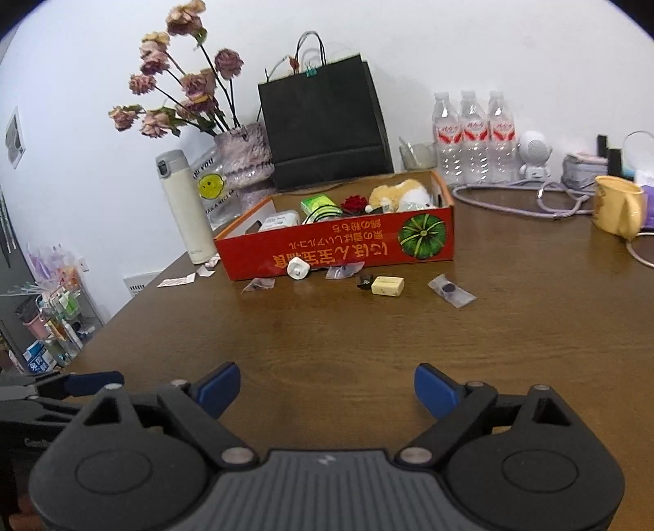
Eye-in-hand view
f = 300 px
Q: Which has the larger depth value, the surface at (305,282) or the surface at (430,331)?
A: surface at (305,282)
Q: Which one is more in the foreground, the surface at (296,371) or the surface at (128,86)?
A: surface at (296,371)
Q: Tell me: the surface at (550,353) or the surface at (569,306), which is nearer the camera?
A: surface at (550,353)
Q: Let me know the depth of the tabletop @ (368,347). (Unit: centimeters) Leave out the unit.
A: 26.8
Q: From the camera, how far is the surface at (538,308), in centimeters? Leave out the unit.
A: 24.8
